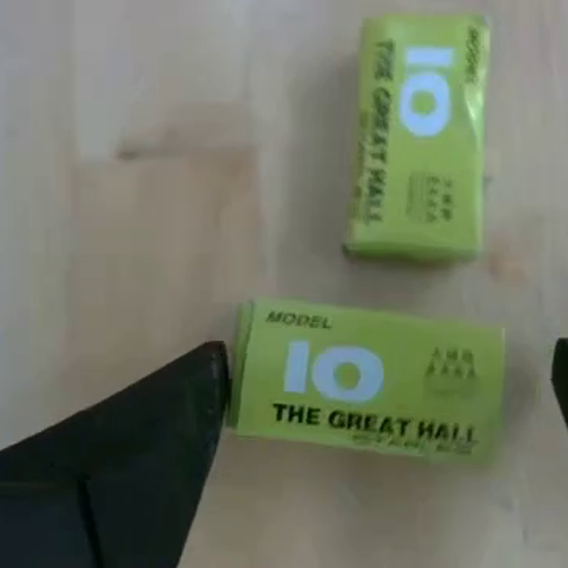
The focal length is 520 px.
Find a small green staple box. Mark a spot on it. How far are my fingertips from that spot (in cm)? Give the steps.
Where the fingertips would meet: at (406, 371), depth ~ 10.9 cm
Small green staple box: at (363, 379), depth ~ 9.9 cm
Forward = object depth - fingertip depth = 9.9 - 10.9 = -1.0 cm
Right of the fingertips ~ -0.9 cm
Down from the fingertips ~ 0.0 cm
Distance = sqrt(forward**2 + right**2 + down**2) = sqrt((-1.0)**2 + (-0.9)**2 + 0.0**2) = 1.3 cm
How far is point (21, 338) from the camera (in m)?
0.115
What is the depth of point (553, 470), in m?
0.111
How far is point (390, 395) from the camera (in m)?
0.099
